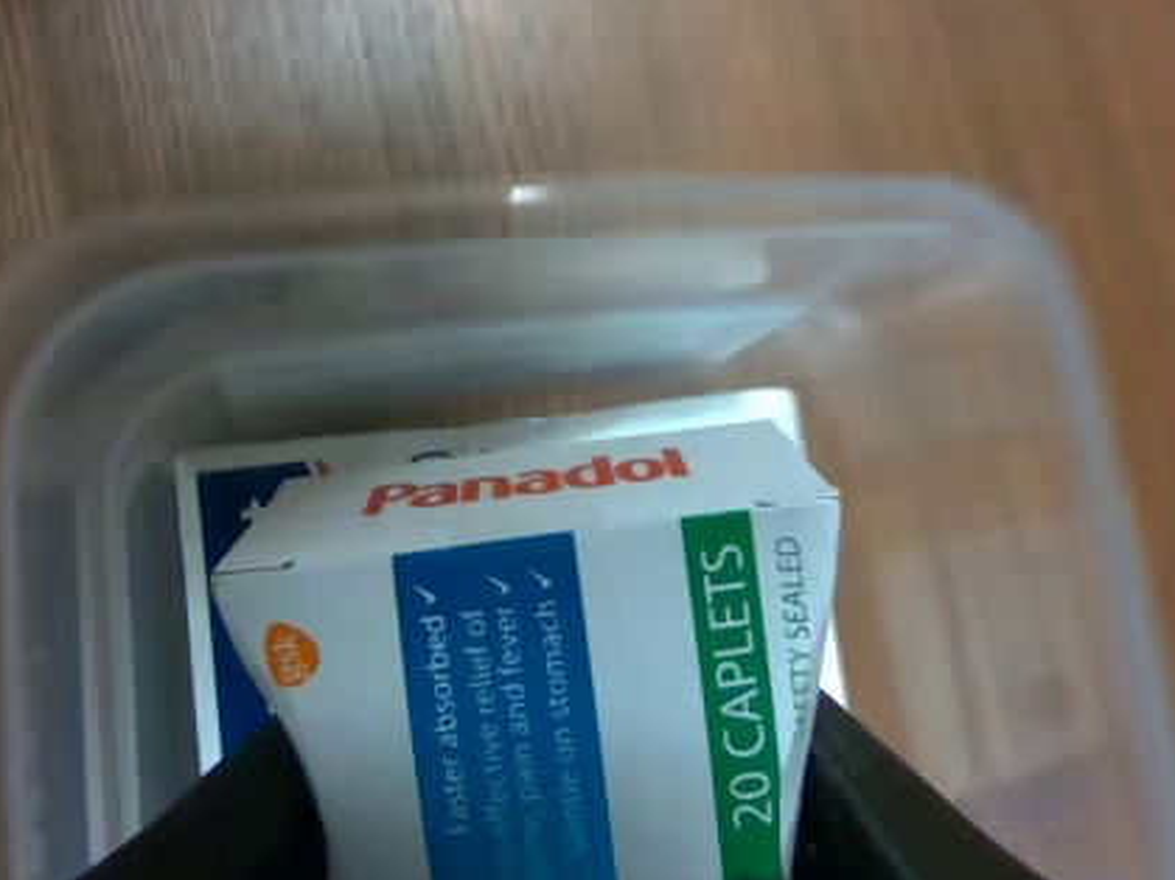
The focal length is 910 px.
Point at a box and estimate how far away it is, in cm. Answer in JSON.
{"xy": [525, 620], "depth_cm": 7.2}
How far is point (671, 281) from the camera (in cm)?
21.8
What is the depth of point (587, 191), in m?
0.215
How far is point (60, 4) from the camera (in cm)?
18.5
